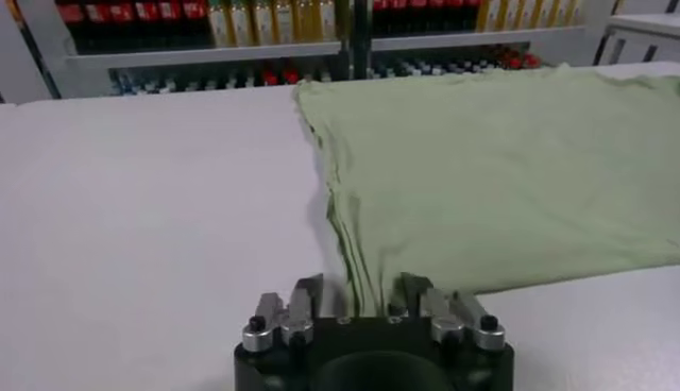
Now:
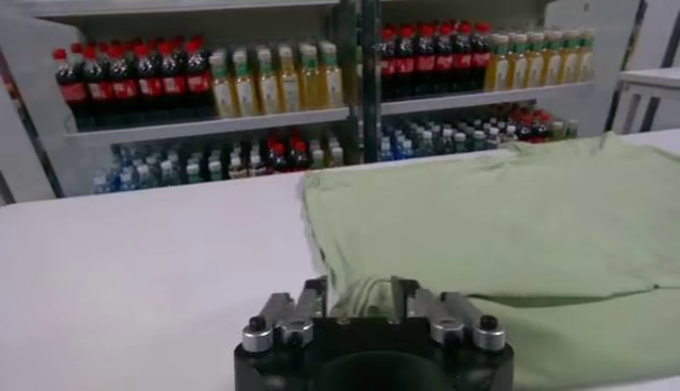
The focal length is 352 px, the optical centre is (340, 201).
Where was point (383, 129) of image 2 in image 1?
[374, 66]
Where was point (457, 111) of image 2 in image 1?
[448, 51]
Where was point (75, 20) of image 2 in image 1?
out of view
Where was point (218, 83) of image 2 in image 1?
[213, 10]
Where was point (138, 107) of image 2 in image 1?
[135, 33]
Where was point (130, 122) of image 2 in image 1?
[128, 47]
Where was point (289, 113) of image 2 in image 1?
[283, 45]
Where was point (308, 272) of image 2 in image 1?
[283, 150]
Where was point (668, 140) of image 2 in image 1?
[613, 74]
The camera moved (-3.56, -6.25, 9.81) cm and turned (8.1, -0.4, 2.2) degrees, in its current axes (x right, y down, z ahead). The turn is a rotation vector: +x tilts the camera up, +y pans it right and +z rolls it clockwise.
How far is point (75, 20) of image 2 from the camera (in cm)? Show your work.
In image 1: out of view, so can't triangulate
Depth by eye ≈ 119.6 cm
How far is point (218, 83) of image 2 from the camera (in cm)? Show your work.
In image 1: (213, 10)
Lens distortion: small
Corrected for the turn = (213, 10) rotated by (-8.1, 0.4, -2.2) degrees = (218, 75)
Shift in y = 75 - 83 = -8 px, too small to triangulate
Depth by eye ≈ 110.5 cm
